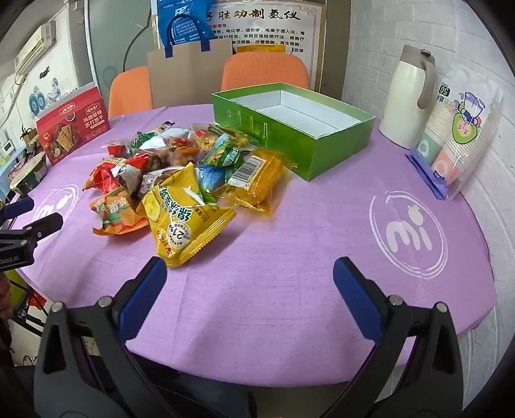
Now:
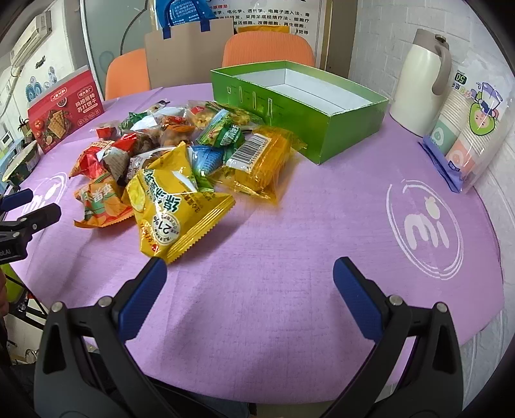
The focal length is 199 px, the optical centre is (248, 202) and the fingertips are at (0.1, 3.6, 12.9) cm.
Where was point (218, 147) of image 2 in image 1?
[221, 167]
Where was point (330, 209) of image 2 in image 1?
[317, 219]
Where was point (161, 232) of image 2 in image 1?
[175, 238]
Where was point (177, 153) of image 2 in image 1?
[186, 172]
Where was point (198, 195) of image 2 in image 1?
[206, 208]
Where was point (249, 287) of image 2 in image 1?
[248, 283]
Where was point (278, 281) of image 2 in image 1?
[272, 278]
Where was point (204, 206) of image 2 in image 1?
[210, 217]
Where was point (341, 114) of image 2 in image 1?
[327, 137]
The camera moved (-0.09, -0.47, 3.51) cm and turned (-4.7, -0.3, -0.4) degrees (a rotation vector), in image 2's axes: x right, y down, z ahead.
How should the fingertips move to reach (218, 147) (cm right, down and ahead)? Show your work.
Same point in image 1: (221, 167)
Lens distortion: small
Corrected for the turn = (221, 167) rotated by (4.7, 0.3, 0.4) degrees = (222, 150)
Shift in x = 222 - 218 = 4 px, too small to triangulate
Depth ≈ 21.8 cm
Right of the camera ≈ -3.4 cm
Down from the camera ≈ -6.3 cm
From the fingertips = (right, down, depth) - fingertips = (-3.4, -6.3, 21.8) - (0.1, 3.6, 12.9) = (-3.5, -9.9, 8.9) cm
Between the fingers? no
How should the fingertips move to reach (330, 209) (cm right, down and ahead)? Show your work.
Same point in image 1: (317, 219)
Lens distortion: too large to triangulate
Depth ≈ 18.9 cm
Right of the camera ≈ 8.4 cm
Down from the camera ≈ 0.7 cm
From the fingertips = (right, down, depth) - fingertips = (8.4, 0.7, 18.9) - (0.1, 3.6, 12.9) = (8.3, -2.9, 6.0) cm
Between the fingers? no
